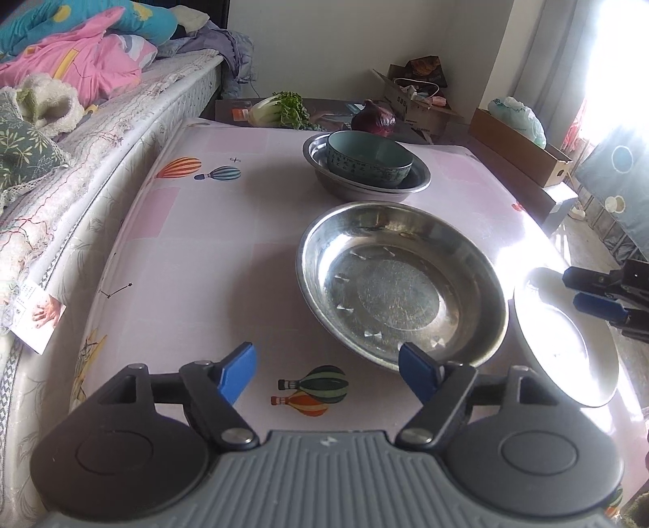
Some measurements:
the surface at (218,173) observed depth: 38.0cm
deeper object, the surface at (180,309) vs the surface at (489,129): The surface at (489,129)
estimated depth of the surface at (566,372): 23.7cm
depth at the surface at (284,106): 54.6cm
